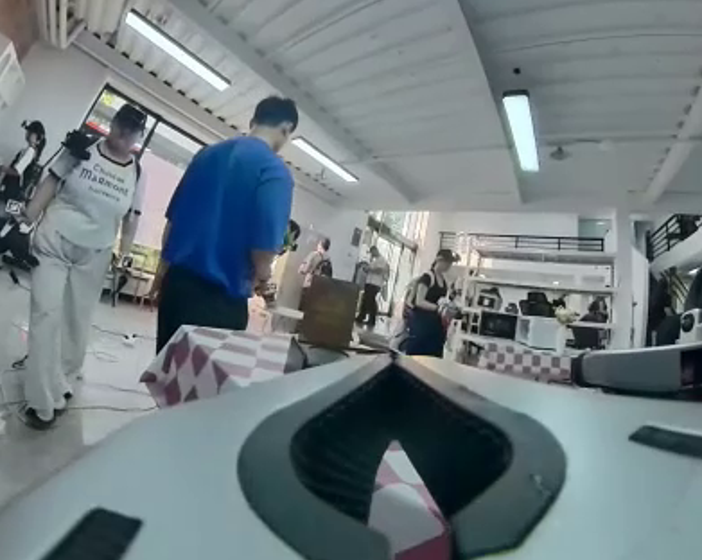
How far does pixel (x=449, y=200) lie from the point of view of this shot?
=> roughly 4266 mm
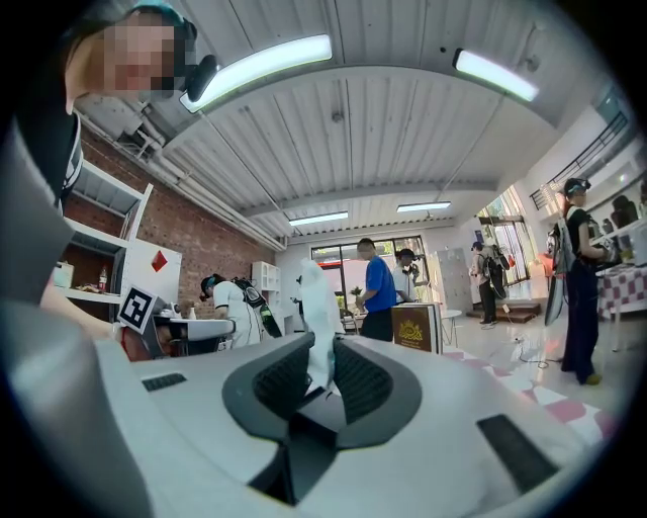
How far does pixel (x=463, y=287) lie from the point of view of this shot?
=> roughly 3269 mm
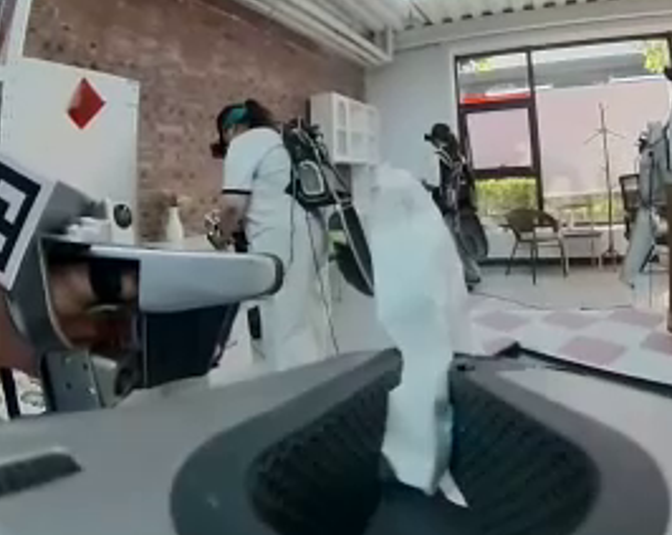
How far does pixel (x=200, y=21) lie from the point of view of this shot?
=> roughly 2474 mm
